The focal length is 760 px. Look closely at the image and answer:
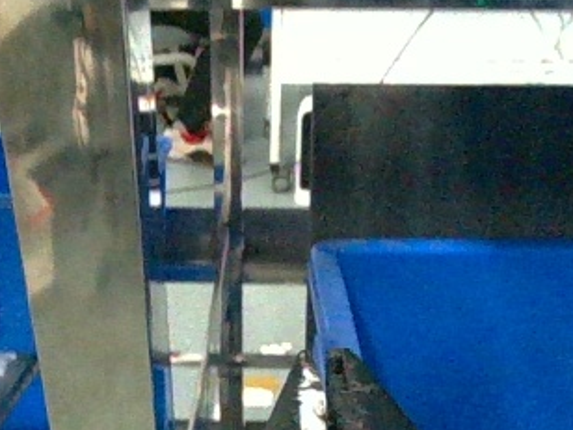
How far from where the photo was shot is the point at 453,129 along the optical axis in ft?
1.632

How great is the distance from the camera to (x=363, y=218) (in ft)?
1.694

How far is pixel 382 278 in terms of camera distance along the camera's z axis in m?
0.506

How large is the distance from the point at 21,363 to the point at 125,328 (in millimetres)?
584

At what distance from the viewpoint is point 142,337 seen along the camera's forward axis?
8.90 inches

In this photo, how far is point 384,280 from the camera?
507 millimetres

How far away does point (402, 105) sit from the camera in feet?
1.618

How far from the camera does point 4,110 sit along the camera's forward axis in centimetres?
19.2

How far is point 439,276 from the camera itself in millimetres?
507

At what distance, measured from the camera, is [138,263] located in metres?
0.215

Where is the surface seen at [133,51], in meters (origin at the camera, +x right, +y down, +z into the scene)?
(-0.040, -0.042, 0.192)

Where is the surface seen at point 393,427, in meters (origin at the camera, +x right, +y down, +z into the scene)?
(0.012, 0.023, 0.083)

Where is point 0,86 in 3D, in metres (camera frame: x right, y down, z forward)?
(-0.073, -0.033, 0.189)
